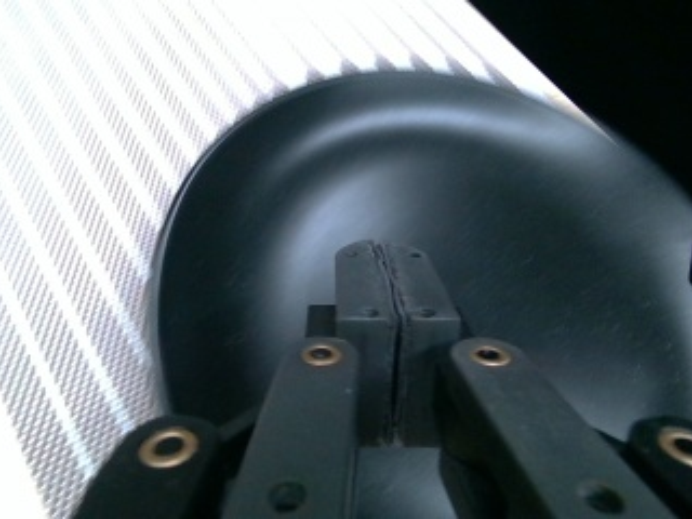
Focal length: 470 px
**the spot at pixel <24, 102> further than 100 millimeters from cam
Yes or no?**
yes

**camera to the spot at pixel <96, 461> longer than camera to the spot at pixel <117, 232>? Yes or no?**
no

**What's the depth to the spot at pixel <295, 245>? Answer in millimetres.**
171

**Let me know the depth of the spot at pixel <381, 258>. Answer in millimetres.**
110

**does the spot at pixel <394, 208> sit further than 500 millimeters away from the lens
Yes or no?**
no

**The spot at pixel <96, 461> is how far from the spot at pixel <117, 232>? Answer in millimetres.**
75

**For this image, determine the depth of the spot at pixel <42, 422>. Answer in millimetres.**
128

